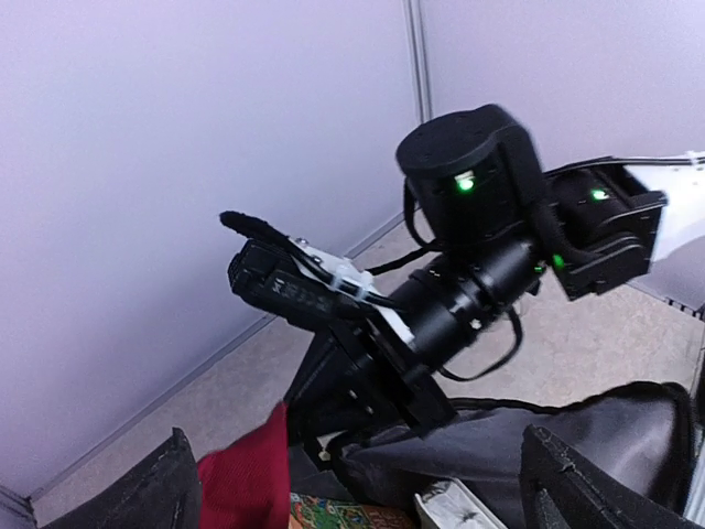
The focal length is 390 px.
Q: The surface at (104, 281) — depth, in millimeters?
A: 498 mm, roughly.
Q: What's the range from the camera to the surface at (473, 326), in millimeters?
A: Its depth is about 215 mm.
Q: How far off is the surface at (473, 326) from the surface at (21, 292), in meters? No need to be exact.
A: Just about 0.56 m.
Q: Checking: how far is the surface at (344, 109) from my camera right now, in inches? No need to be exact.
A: 28 in.
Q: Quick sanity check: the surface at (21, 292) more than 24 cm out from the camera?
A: Yes
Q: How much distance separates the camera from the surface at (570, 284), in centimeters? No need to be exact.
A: Somewhere near 20 cm.
